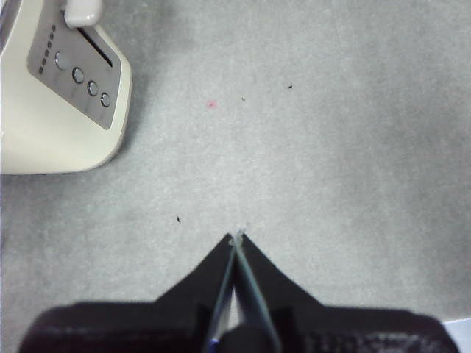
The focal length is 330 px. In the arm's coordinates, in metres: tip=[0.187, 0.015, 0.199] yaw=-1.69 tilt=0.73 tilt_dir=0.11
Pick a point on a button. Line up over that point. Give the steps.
Button: pixel (78, 75)
Going straight down, the gripper lands at: (280, 270)
Error right in the image ≈ -0.158 m
Error up in the image ≈ 0.154 m
Image right, in the arm's axes = (cos(yaw), sin(yaw)) = (cos(-1.69), sin(-1.69)) = (-0.119, -0.993)
Image up, in the arm's axes = (-sin(yaw), cos(yaw)) = (0.993, -0.119)
Move = error right × image right + error up × image up = -0.158 × (-0.119, -0.993) + 0.154 × (0.993, -0.119) = (0.172, 0.139) m
New position = tip + move = (0.187, 0.015) + (0.172, 0.139) = (0.359, 0.154) m
Length of the move = √(0.172² + 0.139²) = 0.221 m
Lined up before the move (within 0.02 m)? 0.221 ≥ 0.02, so no
